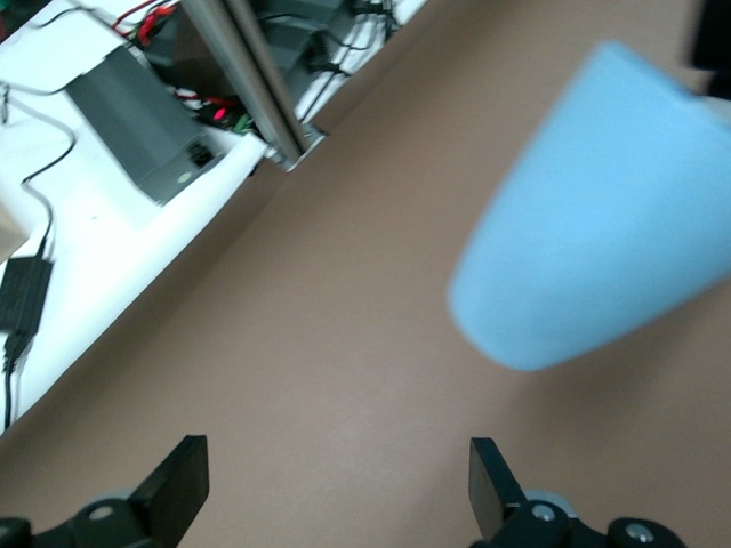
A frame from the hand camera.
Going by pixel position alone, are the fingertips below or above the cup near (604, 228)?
Below.
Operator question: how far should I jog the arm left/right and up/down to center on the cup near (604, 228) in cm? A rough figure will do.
Right by 9 cm / up by 8 cm.
